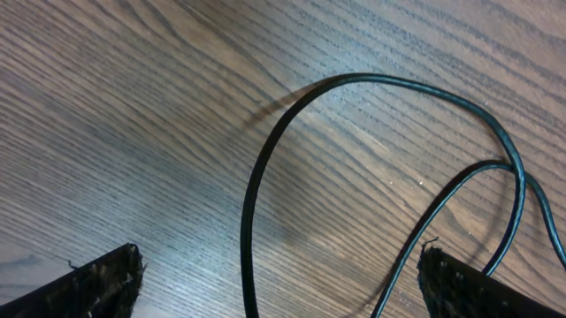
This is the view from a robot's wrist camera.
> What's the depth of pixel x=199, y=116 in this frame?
around 15.1 cm
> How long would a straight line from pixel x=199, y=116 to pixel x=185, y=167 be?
around 3.0 cm
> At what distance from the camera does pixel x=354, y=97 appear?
around 15.6 cm
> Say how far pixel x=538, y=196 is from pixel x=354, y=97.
around 14.4 cm
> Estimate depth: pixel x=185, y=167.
around 15.8 cm
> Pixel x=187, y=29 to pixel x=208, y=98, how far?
around 3.4 cm
